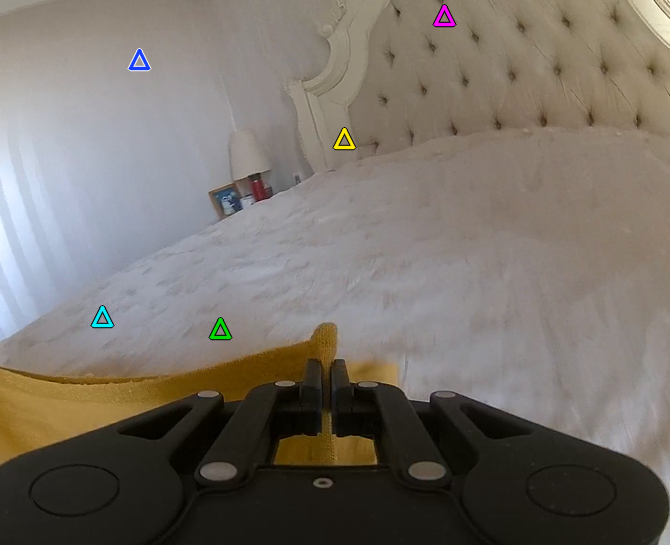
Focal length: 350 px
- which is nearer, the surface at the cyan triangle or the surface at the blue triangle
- The surface at the cyan triangle.
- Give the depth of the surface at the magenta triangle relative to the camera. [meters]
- 0.799 m.
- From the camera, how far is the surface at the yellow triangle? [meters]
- 1.248 m.
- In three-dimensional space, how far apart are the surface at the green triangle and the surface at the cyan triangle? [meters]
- 0.344 m.
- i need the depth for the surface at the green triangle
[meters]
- 0.432 m.
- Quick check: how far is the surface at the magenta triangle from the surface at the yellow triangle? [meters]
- 0.598 m.
